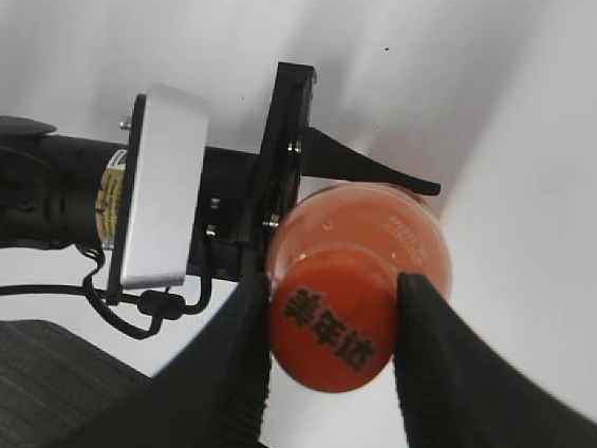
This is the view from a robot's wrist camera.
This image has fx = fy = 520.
how far from the cap at <333, 331> are the gripper tips right now
In centimeters, please. Reply in plain English.
Answer:
That's about 1.3 cm.
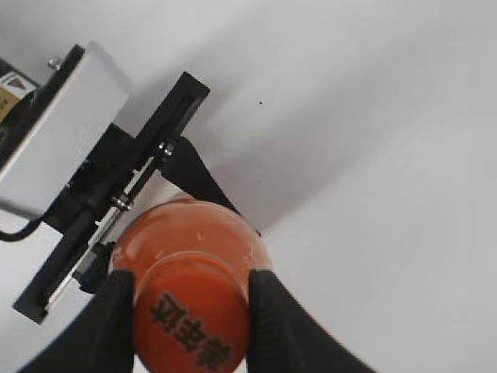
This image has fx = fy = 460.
how far from the cap at <192, 331> are the gripper tips right now
In centimeters, please. Reply in plain English.
Answer:
That's about 1.4 cm.
